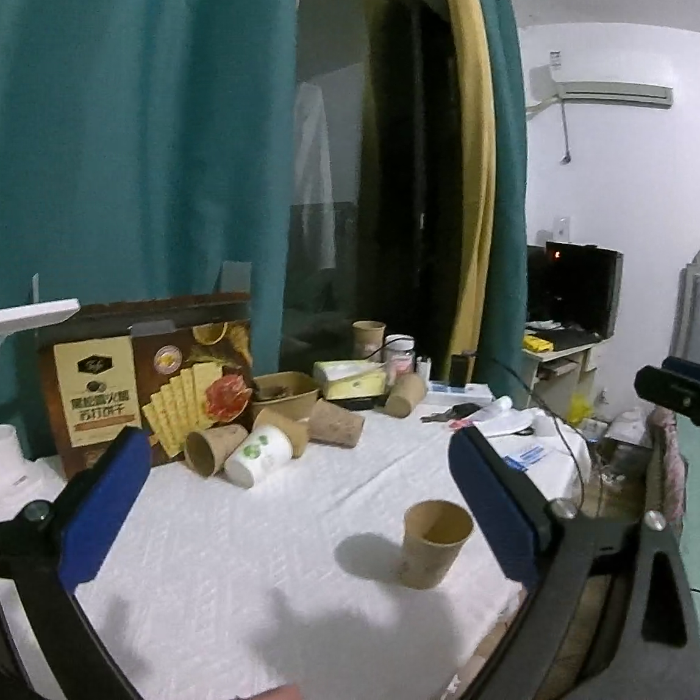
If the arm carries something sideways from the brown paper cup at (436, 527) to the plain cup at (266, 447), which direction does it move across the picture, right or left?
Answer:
Left.
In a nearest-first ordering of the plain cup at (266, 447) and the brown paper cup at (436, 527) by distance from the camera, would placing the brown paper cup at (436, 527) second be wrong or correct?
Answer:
Wrong.
